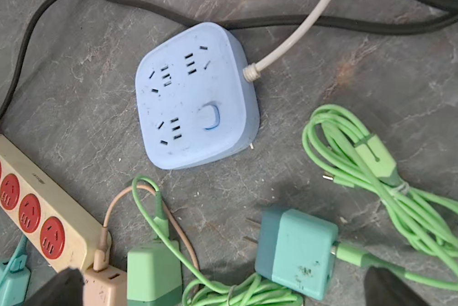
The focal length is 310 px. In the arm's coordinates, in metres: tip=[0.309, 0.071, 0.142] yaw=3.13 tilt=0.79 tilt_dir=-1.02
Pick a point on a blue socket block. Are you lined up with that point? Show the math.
Blue socket block: pixel (198, 97)
Where the gripper would land if it went straight down: (309, 226)
Error right in the picture ≈ -0.078 m
Error up in the picture ≈ 0.083 m
Picture right, in the arm's axes = (cos(yaw), sin(yaw)) = (cos(3.13), sin(3.13)) = (-1.000, 0.012)
Picture up, in the arm's axes = (-sin(yaw), cos(yaw)) = (-0.012, -1.000)
Move = error right × picture right + error up × picture up = -0.078 × (-1.000, 0.012) + 0.083 × (-0.012, -1.000) = (0.077, -0.084) m
Goal = tip + move = (0.309, 0.071) + (0.077, -0.084) = (0.386, -0.013) m
Distance to move = √(0.077² + (-0.084)²) = 0.114 m
Lined up (within 0.02 m)? 0.114 ≥ 0.02, so no
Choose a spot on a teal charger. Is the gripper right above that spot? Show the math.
Teal charger: pixel (299, 259)
Where the gripper would land if it went straight down: (309, 226)
Error right in the picture ≈ -0.007 m
Error up in the picture ≈ -0.018 m
Picture right, in the arm's axes = (cos(yaw), sin(yaw)) = (cos(3.13), sin(3.13)) = (-1.000, 0.012)
Picture up, in the arm's axes = (-sin(yaw), cos(yaw)) = (-0.012, -1.000)
Move = error right × picture right + error up × picture up = -0.007 × (-1.000, 0.012) + (-0.018) × (-0.012, -1.000) = (0.007, 0.018) m
Goal = tip + move = (0.309, 0.071) + (0.007, 0.018) = (0.316, 0.089) m
Distance to move = √(0.007² + 0.018²) = 0.019 m
Lined up (within 0.02 m)? 0.019 < 0.02, so yes
